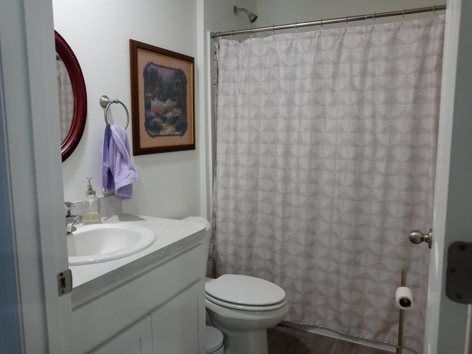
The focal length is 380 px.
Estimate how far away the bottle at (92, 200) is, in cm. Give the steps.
Endpoints: (89, 177), (91, 224)
True span: about 21.3 cm
Span in the image = sqrt((91 - 89)^2 + (224 - 177)^2) = 47 px
Depth = focal length * true span / span in the image = 380 * 21.3 / 47 = 172.2 cm
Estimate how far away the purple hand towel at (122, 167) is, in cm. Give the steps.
Endpoints: (121, 127), (121, 198)
True span: about 35.2 cm
Span in the image = 198 - 127 = 71 px
Depth = focal length * true span / span in the image = 380 * 35.2 / 71 = 188.4 cm
